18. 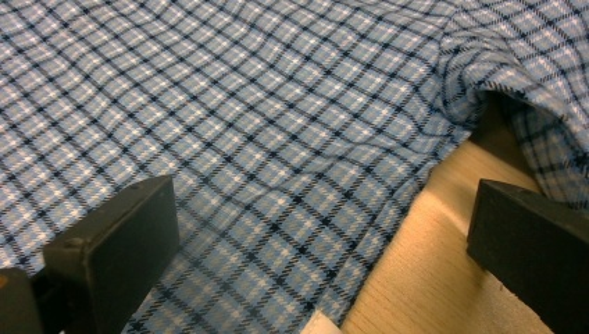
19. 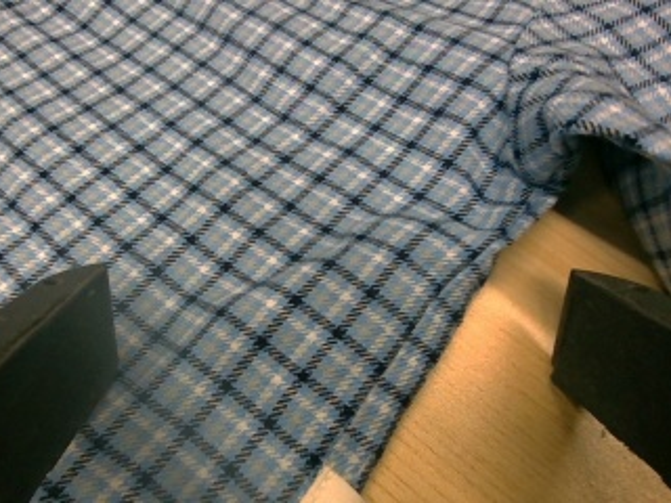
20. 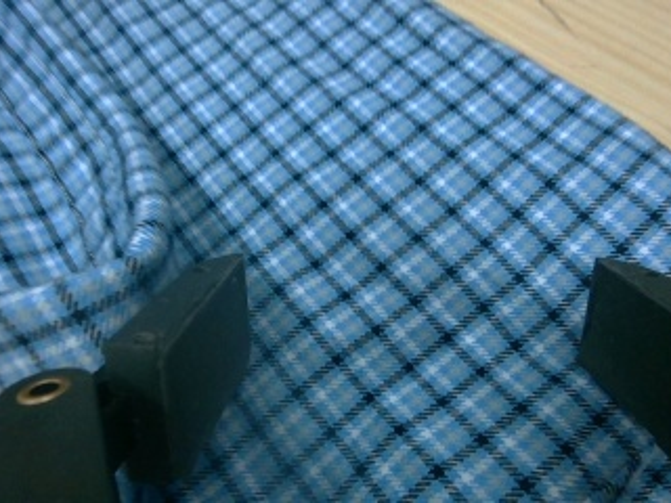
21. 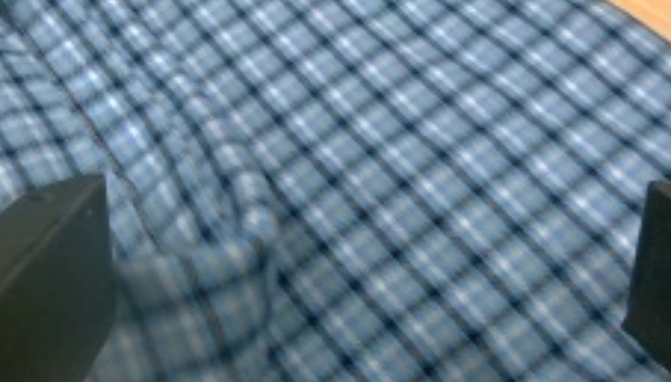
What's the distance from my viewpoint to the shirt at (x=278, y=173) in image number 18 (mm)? 105 mm
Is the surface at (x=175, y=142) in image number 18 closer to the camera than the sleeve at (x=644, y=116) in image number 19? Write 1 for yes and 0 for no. 0
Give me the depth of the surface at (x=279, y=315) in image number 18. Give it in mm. 82 mm
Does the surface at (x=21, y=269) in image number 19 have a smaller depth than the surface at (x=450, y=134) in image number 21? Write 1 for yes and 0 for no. 1
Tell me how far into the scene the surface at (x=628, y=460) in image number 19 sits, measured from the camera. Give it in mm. 93 mm
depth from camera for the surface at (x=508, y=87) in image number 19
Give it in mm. 120 mm
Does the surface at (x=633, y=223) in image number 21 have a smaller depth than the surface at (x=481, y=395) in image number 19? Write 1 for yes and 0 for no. 0
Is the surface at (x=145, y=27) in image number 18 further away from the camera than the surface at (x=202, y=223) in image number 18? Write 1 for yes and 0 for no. 1
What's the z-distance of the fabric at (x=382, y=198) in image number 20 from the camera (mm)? 116 mm
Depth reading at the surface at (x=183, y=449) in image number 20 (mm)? 66 mm
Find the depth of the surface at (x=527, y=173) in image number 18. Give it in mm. 107 mm
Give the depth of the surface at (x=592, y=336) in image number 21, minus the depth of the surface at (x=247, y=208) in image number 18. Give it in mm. 33 mm
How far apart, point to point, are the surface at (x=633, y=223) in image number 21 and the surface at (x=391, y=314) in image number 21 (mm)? 54 mm
